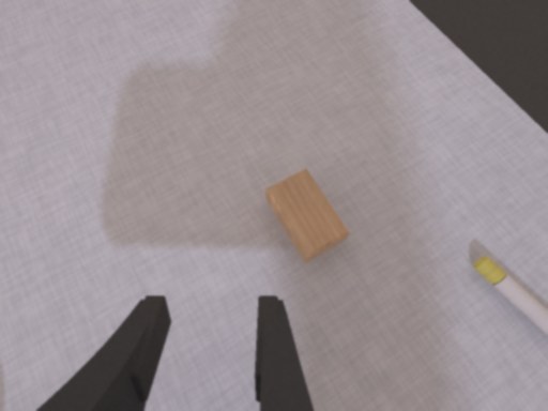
is the block located at (306, 215) further away than 8 centimetres from cam
Answer:
Yes.
Is it the case that the spot at (430, 17) lies farther from the camera than the spot at (5, 365)?
Answer:
Yes.
The spot at (298, 94) and the spot at (192, 397): which one is nearer to the camera?
Answer:
The spot at (192, 397).
Give me the range from the camera to the spot at (310, 213). (Unit: centimeters)
Answer:
16.5 centimetres.
From the camera, how far is the spot at (516, 263)? (Unit: centimeters)
Answer:
17.3 centimetres.
